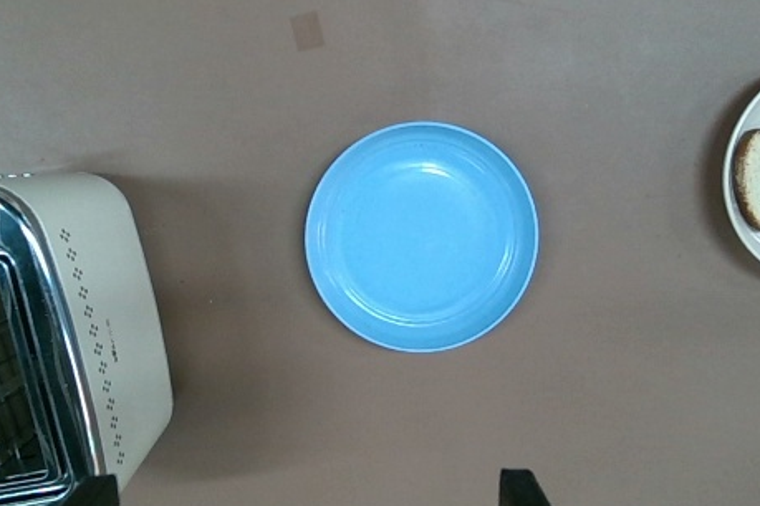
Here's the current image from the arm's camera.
Which half of the photo would a careless crop have to discard to lose the toaster seen at column 24, row 268, right or left?
left
Which side of the gripper, right or left, faces away from the toaster seen at column 24, row 268 in the camera image?
right
